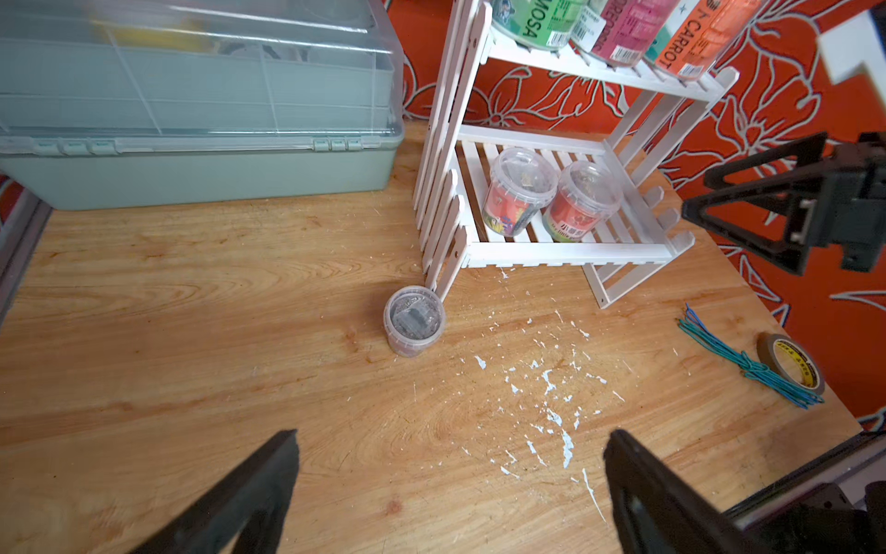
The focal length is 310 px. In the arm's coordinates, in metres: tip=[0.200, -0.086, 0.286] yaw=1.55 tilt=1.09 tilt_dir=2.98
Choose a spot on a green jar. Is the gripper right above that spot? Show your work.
Green jar: at (536, 21)
Spot straight below the gripper: (379, 480)
Gap right in the picture: about 0.066 m
Gap up in the picture: about 0.279 m
Picture right, in the arm's axes = (cos(yaw), sin(yaw)) = (cos(1.55), sin(1.55)) = (0.021, 1.000)
Picture up, in the arm's axes = (-sin(yaw), cos(yaw)) = (-1.000, 0.021)
Move = gap right * picture right + gap up * picture up = 0.066 * (0.021, 1.000) + 0.279 * (-1.000, 0.021) = (-0.278, 0.072) m
New position = tip + move = (0.200, -0.086) + (-0.278, 0.072) = (-0.078, -0.014) m
Distance to move = sqrt((-0.278)^2 + 0.072^2) = 0.287 m
Lined up (within 0.02 m)? 0.287 >= 0.02, so no
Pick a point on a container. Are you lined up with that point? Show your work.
Container: at (521, 193)
Spot straight below the gripper: (379, 480)
Gap right in the picture: about 0.093 m
Gap up in the picture: about 0.210 m
Picture right, in the arm's axes = (cos(yaw), sin(yaw)) = (cos(1.55), sin(1.55)) = (0.021, 1.000)
Picture up, in the arm's axes = (-sin(yaw), cos(yaw)) = (-1.000, 0.021)
Move = gap right * picture right + gap up * picture up = 0.093 * (0.021, 1.000) + 0.210 * (-1.000, 0.021) = (-0.208, 0.097) m
New position = tip + move = (0.200, -0.086) + (-0.208, 0.097) = (-0.008, 0.011) m
Distance to move = sqrt((-0.208)^2 + 0.097^2) = 0.230 m
Lined up (within 0.02 m)? 0.230 >= 0.02, so no
